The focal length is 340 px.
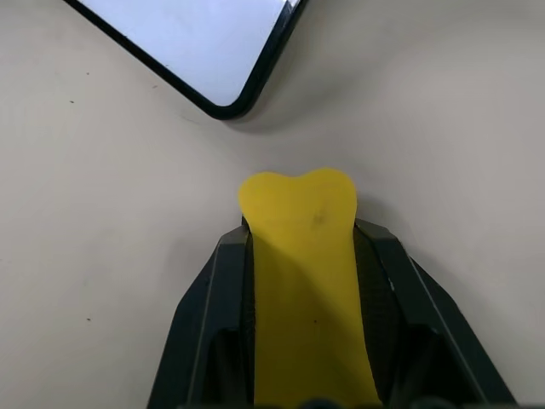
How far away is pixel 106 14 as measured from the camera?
0.361 ft

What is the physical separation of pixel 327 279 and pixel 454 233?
1.76 inches

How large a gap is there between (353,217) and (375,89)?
0.046 metres

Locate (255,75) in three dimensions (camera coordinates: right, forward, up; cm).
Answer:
(-0.4, 10.0, 3.8)

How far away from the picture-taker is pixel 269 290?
0.088 m

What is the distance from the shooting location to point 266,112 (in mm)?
110

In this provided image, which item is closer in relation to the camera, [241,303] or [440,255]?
[241,303]

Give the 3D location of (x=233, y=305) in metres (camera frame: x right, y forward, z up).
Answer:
(-0.007, 0.065, -0.019)

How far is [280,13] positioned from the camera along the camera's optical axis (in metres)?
0.093

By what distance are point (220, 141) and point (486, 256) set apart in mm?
90

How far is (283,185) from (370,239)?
29 mm

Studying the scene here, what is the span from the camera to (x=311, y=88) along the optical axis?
0.110 metres

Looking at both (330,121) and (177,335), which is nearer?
(177,335)

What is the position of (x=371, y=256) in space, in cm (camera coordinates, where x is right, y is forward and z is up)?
(2.4, 7.6, -1.2)

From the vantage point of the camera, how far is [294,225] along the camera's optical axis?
0.092 metres

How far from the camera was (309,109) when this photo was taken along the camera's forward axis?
0.110 meters

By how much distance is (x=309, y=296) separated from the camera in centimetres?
8.7

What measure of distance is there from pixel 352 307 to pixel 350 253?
0.014 m

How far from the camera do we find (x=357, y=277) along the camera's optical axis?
8.7 cm

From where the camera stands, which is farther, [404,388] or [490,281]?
[490,281]

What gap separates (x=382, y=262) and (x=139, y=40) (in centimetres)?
10.0
